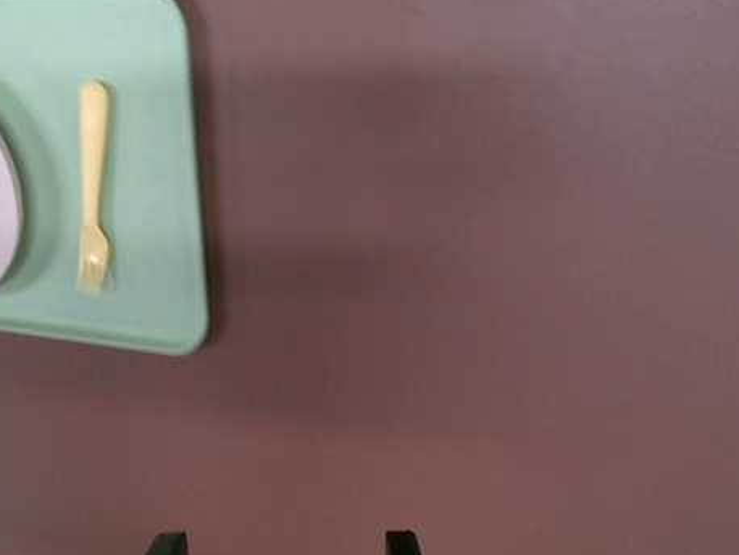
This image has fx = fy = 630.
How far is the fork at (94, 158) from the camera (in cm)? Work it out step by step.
Real size ≈ 16.3 cm
Edges: (93, 294), (95, 81)
Size in pixels = sqrt((95 - 93)^2 + (294 - 81)^2) = 213 px
Distance from the camera = focal length * real size / size in pixels = 630 * 16.3 / 213 = 48.2 cm
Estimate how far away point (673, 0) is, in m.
0.328
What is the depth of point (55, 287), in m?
0.515
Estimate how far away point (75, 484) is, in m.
0.609
